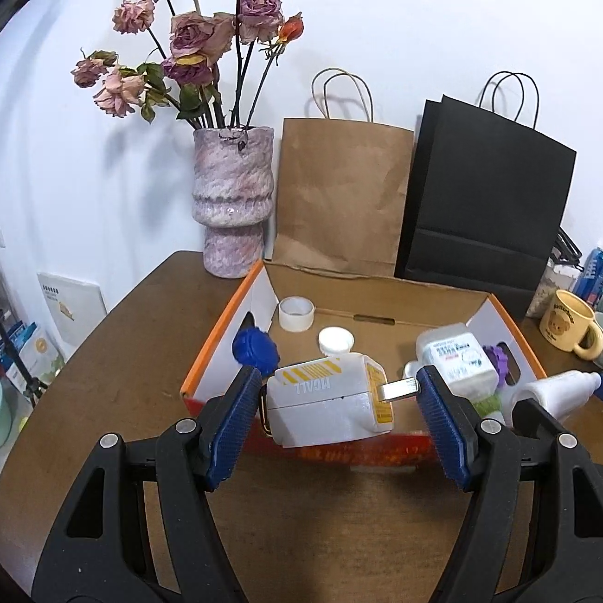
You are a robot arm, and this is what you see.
The distance from the tape roll at 294,311 to the white cap at 335,340 is 7.0 cm.
Checking the tape roll at 294,311 against the blue lid at 253,348, the one with less depth is the blue lid.
A straight line from the pink vase at 232,189 to the brown paper bag at 343,172 would be 16.2 cm long.
